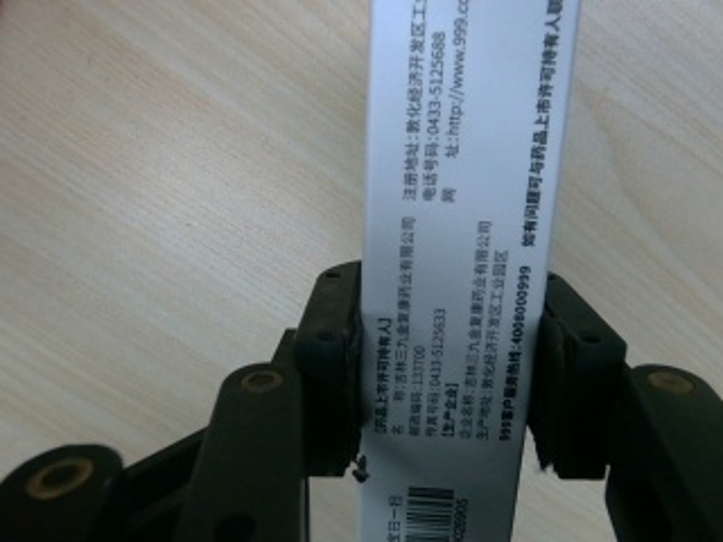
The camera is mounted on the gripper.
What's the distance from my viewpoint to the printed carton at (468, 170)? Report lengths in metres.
Roughly 0.076 metres from the viewpoint.
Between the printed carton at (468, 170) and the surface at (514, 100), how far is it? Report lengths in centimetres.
I get 1.2 centimetres.
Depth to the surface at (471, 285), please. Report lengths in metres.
0.080 metres, roughly.
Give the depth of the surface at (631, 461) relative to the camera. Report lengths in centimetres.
6.5 centimetres from the camera.
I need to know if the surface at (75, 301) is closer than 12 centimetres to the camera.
no
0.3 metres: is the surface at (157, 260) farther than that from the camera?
no
